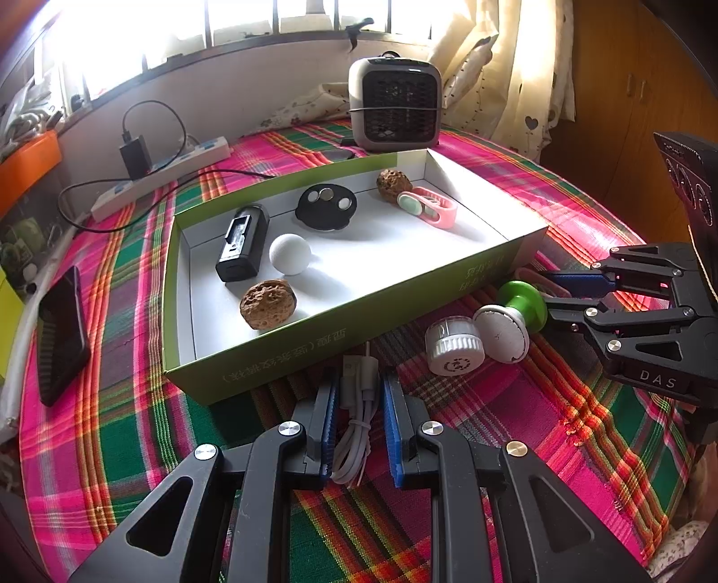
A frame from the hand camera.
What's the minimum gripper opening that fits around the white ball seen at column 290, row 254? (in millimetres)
About 26 millimetres.
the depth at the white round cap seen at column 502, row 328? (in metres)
Somewhere near 0.118 metres.
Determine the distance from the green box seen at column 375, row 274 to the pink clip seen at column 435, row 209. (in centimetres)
Straight line: 7.5 centimetres.
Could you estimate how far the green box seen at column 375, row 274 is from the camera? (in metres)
That's 0.173 metres.
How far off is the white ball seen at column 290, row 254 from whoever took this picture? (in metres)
I'd say 0.161 metres.
